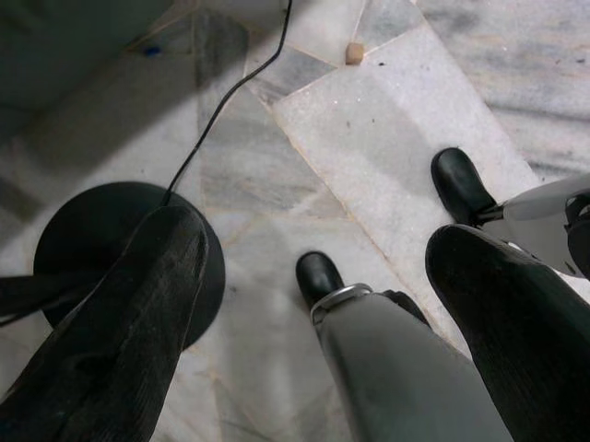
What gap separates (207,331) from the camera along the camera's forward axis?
0.635 meters

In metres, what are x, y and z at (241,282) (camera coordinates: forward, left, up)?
(0.633, 0.100, -0.103)

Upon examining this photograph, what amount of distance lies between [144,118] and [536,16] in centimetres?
66.7

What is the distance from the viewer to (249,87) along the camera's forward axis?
60.3 centimetres

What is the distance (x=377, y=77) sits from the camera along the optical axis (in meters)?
0.611

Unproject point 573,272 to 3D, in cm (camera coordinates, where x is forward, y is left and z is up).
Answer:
(35.3, -26.1, -4.8)

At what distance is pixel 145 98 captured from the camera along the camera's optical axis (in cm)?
59.8

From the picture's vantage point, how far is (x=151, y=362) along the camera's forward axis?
0.066 m

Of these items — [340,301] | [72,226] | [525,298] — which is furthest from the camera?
[72,226]

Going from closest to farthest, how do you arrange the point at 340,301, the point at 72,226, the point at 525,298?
1. the point at 525,298
2. the point at 340,301
3. the point at 72,226

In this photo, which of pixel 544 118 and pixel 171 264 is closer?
pixel 171 264

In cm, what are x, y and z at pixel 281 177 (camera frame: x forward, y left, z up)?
(62.1, 3.0, 7.4)

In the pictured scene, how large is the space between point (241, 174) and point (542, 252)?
0.434 meters

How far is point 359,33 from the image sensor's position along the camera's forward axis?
602mm

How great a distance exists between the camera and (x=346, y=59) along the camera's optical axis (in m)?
0.606

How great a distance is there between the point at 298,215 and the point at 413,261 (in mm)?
215

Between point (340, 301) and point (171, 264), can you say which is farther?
point (340, 301)

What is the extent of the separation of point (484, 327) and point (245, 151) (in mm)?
567

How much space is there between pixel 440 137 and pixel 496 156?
0.340 ft

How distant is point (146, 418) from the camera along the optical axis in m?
0.066

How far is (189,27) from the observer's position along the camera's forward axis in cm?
58.8

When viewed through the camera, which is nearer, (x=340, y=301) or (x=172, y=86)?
(x=340, y=301)

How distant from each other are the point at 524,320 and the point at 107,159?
65.6 cm
